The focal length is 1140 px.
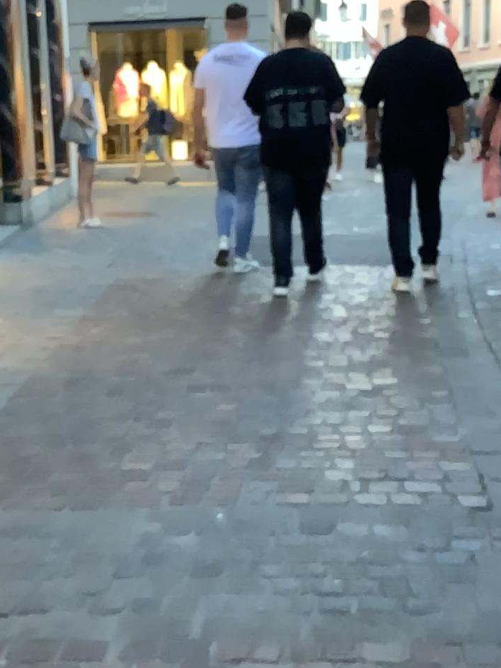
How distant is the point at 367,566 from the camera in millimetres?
3060

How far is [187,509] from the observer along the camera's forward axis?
3.53 m

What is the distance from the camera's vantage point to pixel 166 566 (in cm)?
308

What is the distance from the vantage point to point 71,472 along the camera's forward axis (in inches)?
154

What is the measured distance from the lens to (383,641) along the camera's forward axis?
2.62 meters

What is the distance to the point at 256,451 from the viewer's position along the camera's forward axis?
13.4 feet

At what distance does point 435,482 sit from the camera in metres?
3.72
